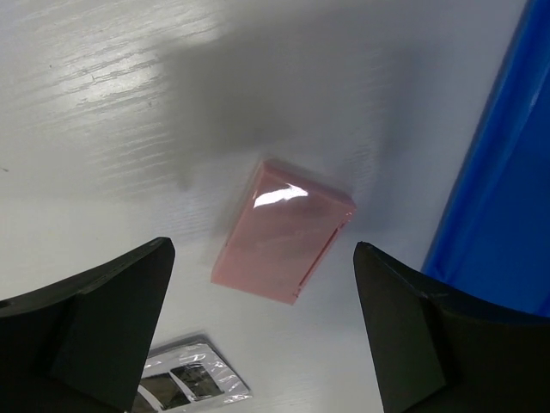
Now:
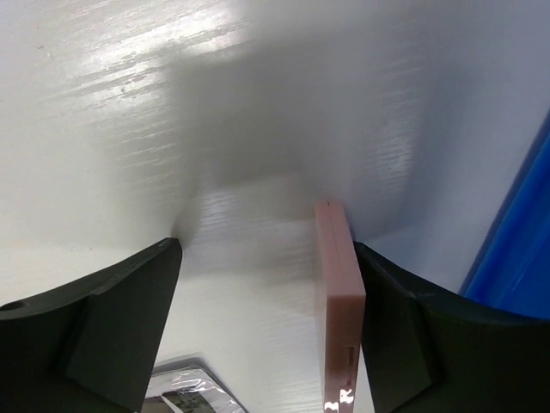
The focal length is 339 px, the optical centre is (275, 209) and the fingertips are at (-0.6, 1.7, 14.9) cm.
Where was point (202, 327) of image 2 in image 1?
[207, 305]
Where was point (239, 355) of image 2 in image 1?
[239, 330]
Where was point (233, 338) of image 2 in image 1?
[234, 314]
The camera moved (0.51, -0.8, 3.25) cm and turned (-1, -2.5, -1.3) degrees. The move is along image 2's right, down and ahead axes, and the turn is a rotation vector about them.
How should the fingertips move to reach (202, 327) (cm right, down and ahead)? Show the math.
Match in image 1: (207, 305)
Lens distortion: small
With the camera's turn undone = (207, 305) rotated by (1, 2.5, 1.3) degrees = (220, 297)
Shift in y = 297 − 327 = -30 px
Pixels from centre = 297 − 209 = 88 px
Depth = (focal length × move down − pixels from centre × move ahead) ÷ shift = (339 × (-0.8) − 88 × 3.25) ÷ (-30) = (-271.2 − 286) ÷ (-30) = -557.2 ÷ (-30) = 18.6 cm
Right of the camera = (x − centre x) × depth ÷ focal length = (202 − 275) × 18.6 ÷ 339 = -4.0 cm
Down from the camera = (y − centre y) × depth ÷ focal length = (327 − 209) × 18.6 ÷ 339 = 6.5 cm
Offset = (right, down, depth) − fingertips = (-4.0, 6.5, 18.6) − (-0.6, 1.7, 14.9) = (-3.4, 4.8, 3.7) cm
Would closing now pinch that exact spot? no
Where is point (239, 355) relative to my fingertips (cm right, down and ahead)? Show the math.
Match in image 1: (239, 330)
Lens distortion: small
With the camera's turn undone = (239, 330) rotated by (1, 2.5, 1.3) degrees = (251, 322)
Shift in y = 322 − 355 = -33 px
Pixels from centre = 322 − 209 = 113 px
Depth = (focal length × move down − pixels from centre × move ahead) ÷ shift = (339 × (-0.8) − 113 × 3.25) ÷ (-33) = (-271.2 − 367.25) ÷ (-33) = -638.45 ÷ (-33) = 19.3 cm
Right of the camera = (x − centre x) × depth ÷ focal length = (239 − 275) × 19.3 ÷ 339 = -2.0 cm
Down from the camera = (y − centre y) × depth ÷ focal length = (355 − 209) × 19.3 ÷ 339 = 8.3 cm
Offset = (right, down, depth) − fingertips = (-2.0, 8.3, 19.3) − (-0.6, 1.7, 14.9) = (-1.4, 6.6, 4.4) cm
Would closing now pinch that exact spot? no
